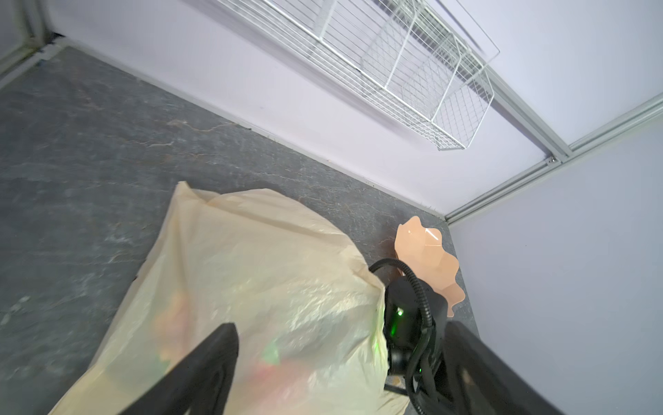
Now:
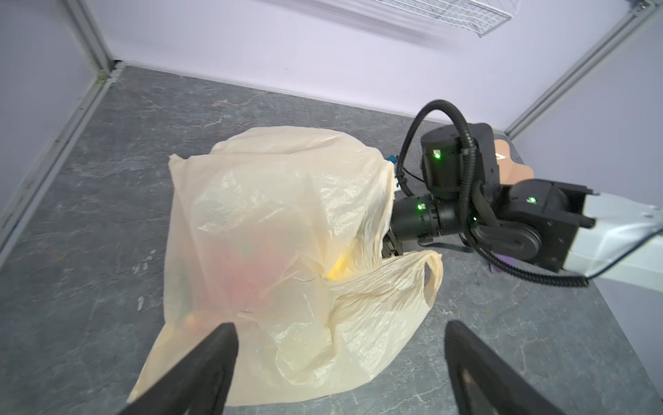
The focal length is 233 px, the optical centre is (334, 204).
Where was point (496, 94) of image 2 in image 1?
[444, 187]
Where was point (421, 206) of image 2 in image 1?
moved
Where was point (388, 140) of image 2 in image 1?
[346, 205]
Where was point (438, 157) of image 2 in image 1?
moved
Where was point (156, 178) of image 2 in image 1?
[63, 198]
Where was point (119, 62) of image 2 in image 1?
[61, 38]
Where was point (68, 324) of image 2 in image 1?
out of view
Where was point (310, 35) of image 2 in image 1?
[293, 89]
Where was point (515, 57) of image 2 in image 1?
[463, 164]
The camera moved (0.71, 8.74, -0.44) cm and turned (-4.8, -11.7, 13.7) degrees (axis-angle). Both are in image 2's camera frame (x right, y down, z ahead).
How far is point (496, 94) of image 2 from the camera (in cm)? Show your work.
Match in image 1: (444, 187)
Lens distortion: small, but non-square pixels can throw off triangulation
Depth ≈ 72.3 cm
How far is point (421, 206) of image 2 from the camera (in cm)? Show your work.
Match in image 1: it moved, so can't triangulate
Depth ≈ 28.7 cm
